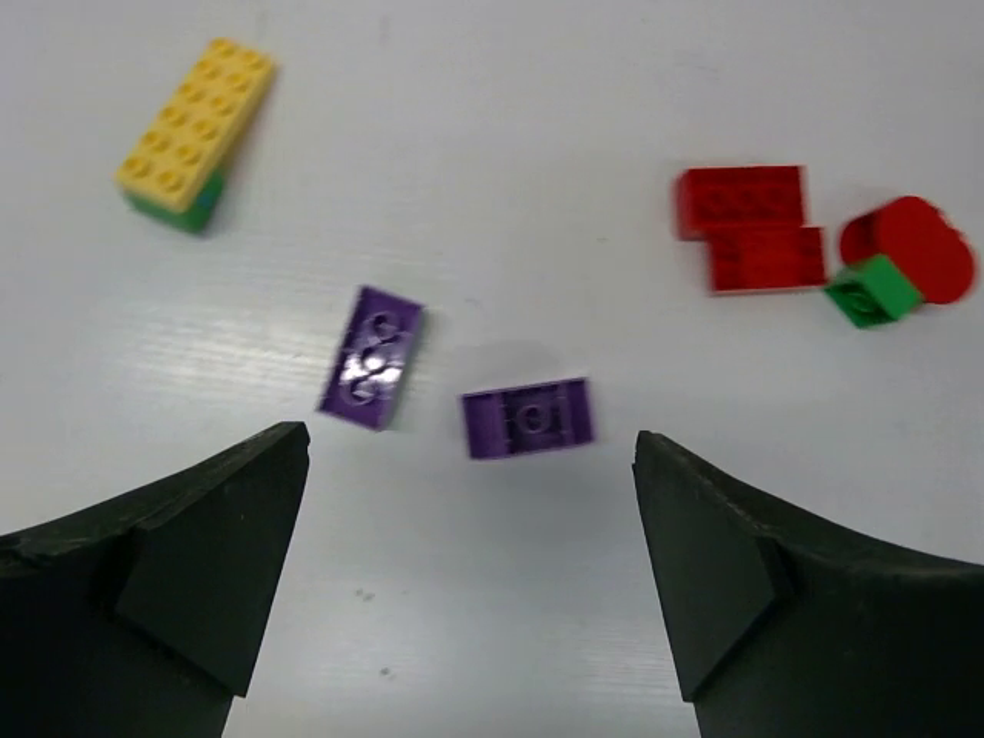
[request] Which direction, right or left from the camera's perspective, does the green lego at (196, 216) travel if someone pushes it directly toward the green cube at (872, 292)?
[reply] Right.
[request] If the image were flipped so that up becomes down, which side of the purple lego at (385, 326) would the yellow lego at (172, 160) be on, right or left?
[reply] Left.
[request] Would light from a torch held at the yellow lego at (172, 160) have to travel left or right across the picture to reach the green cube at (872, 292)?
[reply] Right.
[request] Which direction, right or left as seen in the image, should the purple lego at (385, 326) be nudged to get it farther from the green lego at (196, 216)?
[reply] Right.
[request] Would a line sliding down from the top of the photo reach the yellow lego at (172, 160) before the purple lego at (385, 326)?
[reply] Yes.
